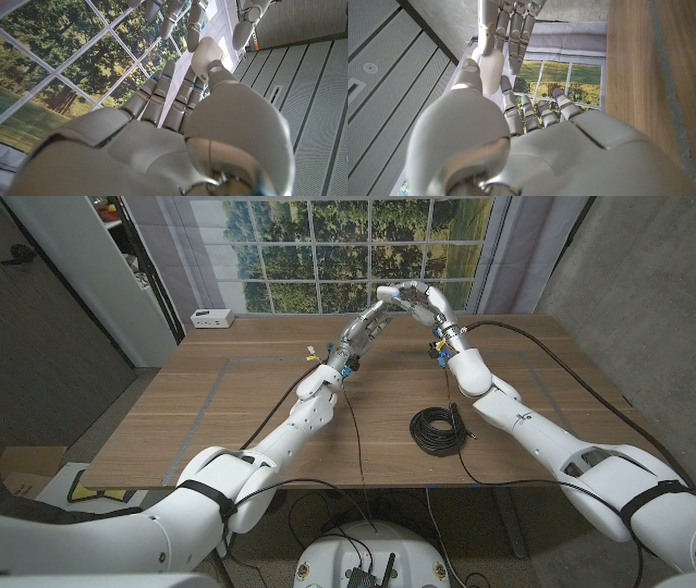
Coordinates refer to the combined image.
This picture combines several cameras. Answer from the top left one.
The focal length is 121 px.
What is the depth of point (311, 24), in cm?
144.7
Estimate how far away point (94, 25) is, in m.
0.367
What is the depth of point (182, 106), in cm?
13.1
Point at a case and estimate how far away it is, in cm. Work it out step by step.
Location: (205, 53)
Opposite edges: (195, 73), (216, 43)
Span in the image = √((216 - 195)² + (73 - 43)²) = 37 px
Physical span ≈ 4.2 cm
Distance = focal length · physical span / span in the image = 121 · 4.2 / 37 = 13.7 cm
